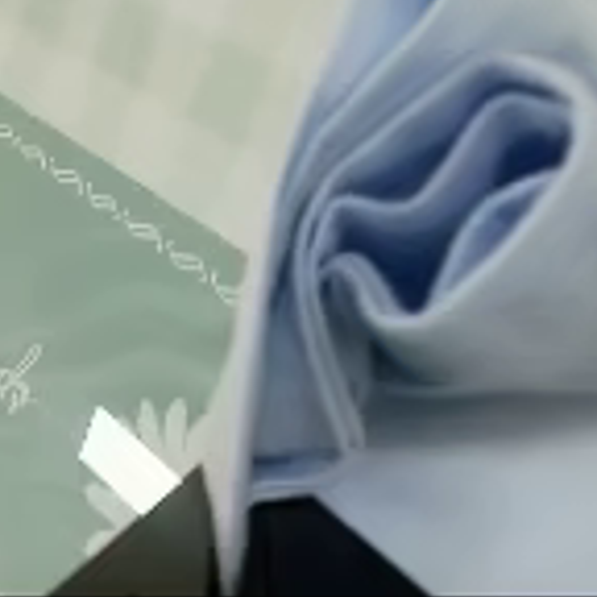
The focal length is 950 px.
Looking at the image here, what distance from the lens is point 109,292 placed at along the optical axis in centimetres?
47.8

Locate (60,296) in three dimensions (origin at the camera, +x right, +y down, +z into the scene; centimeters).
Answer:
(-12.9, -0.1, 50.5)

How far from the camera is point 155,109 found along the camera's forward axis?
1.511ft

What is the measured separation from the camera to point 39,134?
0.52 metres

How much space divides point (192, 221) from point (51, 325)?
0.395 ft

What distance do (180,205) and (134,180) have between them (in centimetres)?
3.8

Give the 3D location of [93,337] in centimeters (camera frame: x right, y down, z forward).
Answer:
(-10.6, 2.0, 48.5)

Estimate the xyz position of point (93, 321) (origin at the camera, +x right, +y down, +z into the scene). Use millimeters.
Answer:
(-106, 12, 486)

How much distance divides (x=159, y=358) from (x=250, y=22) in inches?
6.34

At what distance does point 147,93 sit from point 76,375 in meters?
0.15

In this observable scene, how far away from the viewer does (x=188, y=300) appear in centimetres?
44.0

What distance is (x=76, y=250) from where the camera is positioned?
0.50 metres

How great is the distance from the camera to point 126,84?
18.69 inches

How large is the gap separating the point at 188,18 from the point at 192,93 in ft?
0.12

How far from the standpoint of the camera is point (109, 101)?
483 millimetres

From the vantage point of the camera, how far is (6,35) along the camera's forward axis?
547 mm

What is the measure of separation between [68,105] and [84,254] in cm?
8.3

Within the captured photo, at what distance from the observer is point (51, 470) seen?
0.50 metres
